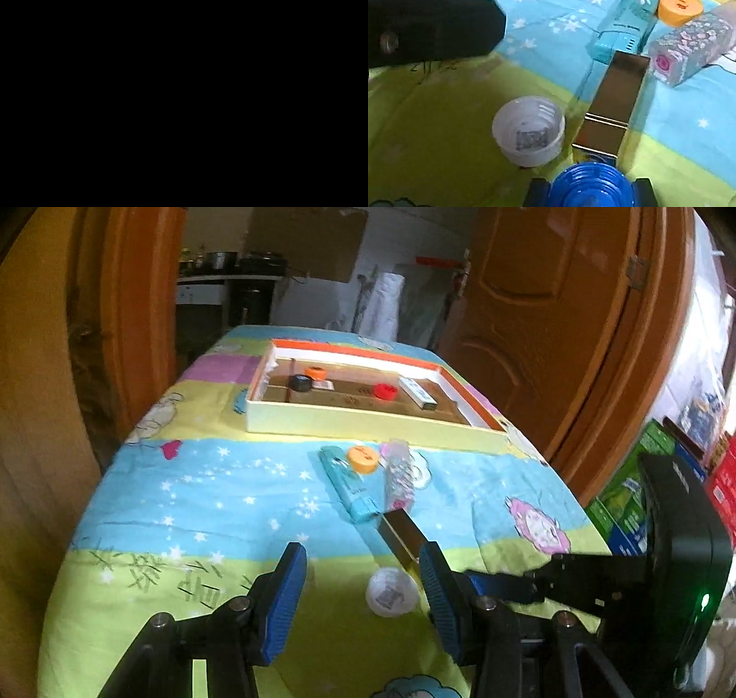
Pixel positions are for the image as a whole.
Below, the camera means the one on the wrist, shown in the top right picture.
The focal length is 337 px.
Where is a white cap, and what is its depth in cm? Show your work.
Position in the image: (529, 130)
Endpoints: (528, 95), (528, 167)
Size in pixels = 167 - 95 = 72 px
True size ≈ 3.2 cm
Depth = focal length · true size / size in pixels = 337 · 3.2 / 72 = 15.0 cm
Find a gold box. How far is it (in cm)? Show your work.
Position in the image: (613, 107)
Endpoints: (592, 99), (631, 113)
Size in pixels = √((631 - 592)² + (113 - 99)²) = 41 px
True size ≈ 1.7 cm
Depth = focal length · true size / size in pixels = 337 · 1.7 / 41 = 14.0 cm
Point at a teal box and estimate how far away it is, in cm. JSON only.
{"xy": [627, 28], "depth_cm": 18.5}
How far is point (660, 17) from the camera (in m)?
0.208
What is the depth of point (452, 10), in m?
0.084
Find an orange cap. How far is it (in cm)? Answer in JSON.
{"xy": [680, 7], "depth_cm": 20.1}
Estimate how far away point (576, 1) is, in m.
0.220
